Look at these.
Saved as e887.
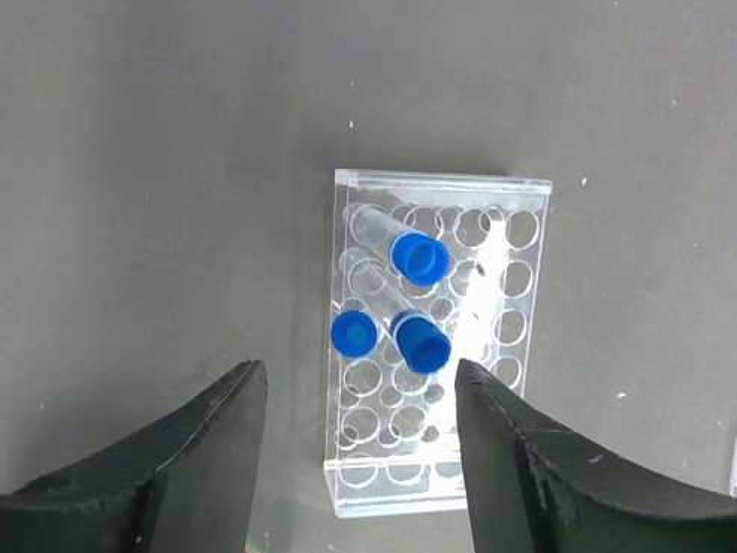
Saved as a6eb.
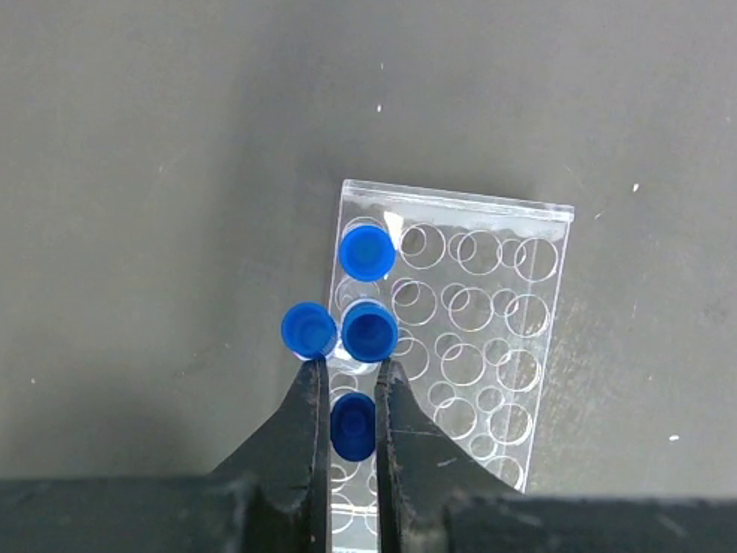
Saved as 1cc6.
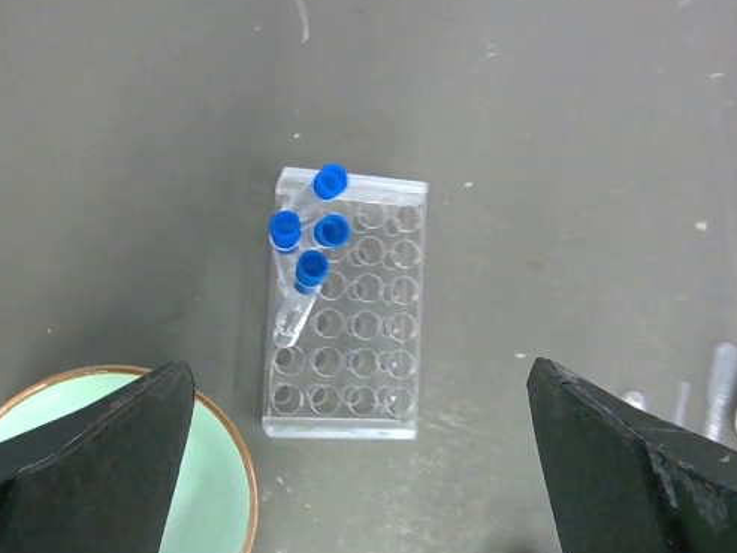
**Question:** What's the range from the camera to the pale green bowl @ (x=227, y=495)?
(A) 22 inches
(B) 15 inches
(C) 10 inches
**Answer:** (C) 10 inches

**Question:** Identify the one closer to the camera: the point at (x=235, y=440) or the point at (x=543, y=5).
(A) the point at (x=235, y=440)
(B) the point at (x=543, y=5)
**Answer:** (A) the point at (x=235, y=440)

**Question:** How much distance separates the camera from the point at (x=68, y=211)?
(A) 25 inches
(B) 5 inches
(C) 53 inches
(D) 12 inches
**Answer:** (D) 12 inches

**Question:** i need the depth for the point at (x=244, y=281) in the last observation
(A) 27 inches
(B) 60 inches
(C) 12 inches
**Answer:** (C) 12 inches

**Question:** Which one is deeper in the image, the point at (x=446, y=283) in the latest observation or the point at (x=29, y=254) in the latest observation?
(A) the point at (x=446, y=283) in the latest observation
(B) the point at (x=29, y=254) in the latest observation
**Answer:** (A) the point at (x=446, y=283) in the latest observation

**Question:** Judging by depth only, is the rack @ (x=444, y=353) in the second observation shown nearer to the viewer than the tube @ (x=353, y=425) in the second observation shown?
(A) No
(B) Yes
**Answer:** (A) No

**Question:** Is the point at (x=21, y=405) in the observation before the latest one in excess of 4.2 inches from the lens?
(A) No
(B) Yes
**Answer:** (B) Yes

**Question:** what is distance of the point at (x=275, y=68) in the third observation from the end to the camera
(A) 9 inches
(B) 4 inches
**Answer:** (A) 9 inches

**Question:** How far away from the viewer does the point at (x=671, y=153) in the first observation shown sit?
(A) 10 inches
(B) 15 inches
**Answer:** (A) 10 inches

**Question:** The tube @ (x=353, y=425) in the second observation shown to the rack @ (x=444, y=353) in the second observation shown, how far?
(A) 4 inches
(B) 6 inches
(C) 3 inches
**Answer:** (A) 4 inches

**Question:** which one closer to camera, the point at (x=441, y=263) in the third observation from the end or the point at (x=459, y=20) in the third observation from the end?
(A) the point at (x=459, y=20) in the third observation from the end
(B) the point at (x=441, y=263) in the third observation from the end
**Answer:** (B) the point at (x=441, y=263) in the third observation from the end

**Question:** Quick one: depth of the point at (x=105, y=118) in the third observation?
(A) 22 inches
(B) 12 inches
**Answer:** (B) 12 inches

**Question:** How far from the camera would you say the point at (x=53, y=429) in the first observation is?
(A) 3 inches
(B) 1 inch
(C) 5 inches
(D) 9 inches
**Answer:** (D) 9 inches

